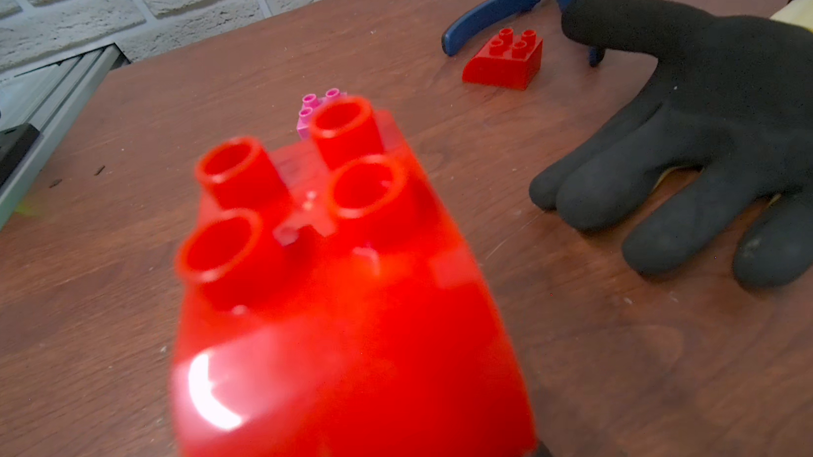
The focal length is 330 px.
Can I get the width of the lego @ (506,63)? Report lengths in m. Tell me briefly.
About 0.043 metres, judging by the image.

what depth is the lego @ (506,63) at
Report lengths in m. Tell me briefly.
Roughly 0.217 metres.

